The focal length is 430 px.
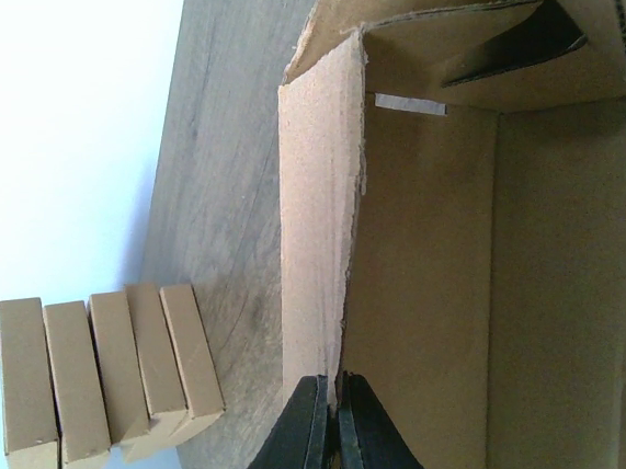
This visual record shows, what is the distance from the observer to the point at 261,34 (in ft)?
0.98

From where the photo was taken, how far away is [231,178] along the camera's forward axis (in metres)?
0.36

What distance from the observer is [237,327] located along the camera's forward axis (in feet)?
1.21

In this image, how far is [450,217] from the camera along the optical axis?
15.0cm

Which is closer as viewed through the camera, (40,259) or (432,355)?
(432,355)

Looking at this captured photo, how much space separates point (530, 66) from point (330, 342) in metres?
0.09

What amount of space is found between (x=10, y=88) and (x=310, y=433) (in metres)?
0.51

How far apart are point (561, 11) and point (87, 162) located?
542mm

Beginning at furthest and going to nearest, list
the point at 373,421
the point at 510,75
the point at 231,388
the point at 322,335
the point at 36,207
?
the point at 36,207 → the point at 231,388 → the point at 510,75 → the point at 322,335 → the point at 373,421

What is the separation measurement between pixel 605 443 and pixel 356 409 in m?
0.11

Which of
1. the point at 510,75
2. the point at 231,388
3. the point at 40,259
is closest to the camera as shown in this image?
the point at 510,75

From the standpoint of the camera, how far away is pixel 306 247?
3.82 inches

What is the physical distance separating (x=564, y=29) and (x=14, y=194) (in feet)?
1.91

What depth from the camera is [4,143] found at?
46.8 centimetres

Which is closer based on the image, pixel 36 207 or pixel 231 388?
pixel 231 388

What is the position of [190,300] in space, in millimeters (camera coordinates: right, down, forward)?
(-125, 68, 444)

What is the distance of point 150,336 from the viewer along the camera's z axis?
0.41 meters

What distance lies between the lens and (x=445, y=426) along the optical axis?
0.16 m

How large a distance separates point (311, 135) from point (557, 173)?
3.84 inches

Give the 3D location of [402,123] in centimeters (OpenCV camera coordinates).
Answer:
(2.8, -3.5, 13.3)

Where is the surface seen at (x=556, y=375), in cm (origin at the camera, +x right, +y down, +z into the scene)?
(8.6, 5.0, 14.6)

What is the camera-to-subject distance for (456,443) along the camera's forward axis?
0.16 m

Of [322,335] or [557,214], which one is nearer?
[322,335]
